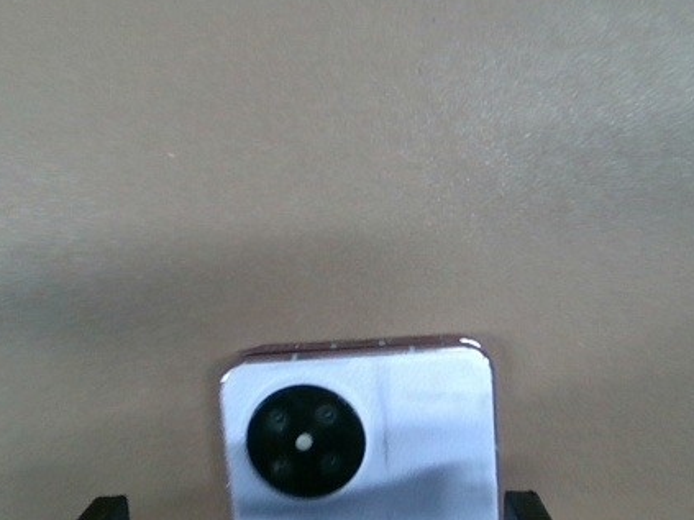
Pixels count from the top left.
what depth is the phone at 363,494 at
[centimeters]
Don't guess: give "null" if it isn't shown.
=> Approximately 16.4 cm.
How far does point 2,442 lie from the point of view of this shot? [centimeters]
=> Around 18.3 cm.
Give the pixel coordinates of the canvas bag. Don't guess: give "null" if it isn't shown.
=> null
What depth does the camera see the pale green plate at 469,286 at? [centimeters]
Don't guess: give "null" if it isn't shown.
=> null
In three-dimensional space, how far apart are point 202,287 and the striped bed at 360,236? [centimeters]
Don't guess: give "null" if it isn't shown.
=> null
